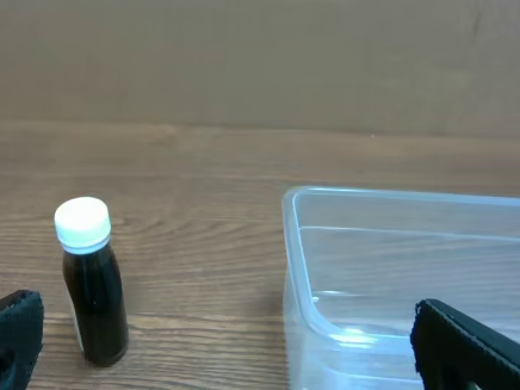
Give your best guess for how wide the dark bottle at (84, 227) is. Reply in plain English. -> That'd be about 30 mm.
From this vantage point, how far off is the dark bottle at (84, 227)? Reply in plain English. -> 214 mm from the camera.
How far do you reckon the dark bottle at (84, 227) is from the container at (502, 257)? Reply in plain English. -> My estimate is 292 mm.
